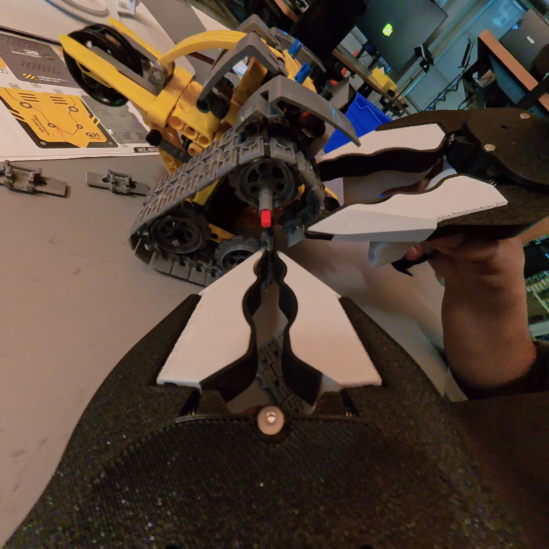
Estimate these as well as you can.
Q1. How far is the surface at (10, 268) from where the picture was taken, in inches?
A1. 4.6 inches.

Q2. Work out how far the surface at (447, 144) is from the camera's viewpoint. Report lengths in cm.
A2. 15.0 centimetres.

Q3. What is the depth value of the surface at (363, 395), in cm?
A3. 6.1 centimetres.

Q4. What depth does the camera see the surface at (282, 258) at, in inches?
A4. 4.8 inches.

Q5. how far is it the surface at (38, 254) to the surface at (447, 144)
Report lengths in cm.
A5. 25.4 centimetres.

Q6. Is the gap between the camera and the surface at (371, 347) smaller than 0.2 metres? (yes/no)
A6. Yes.

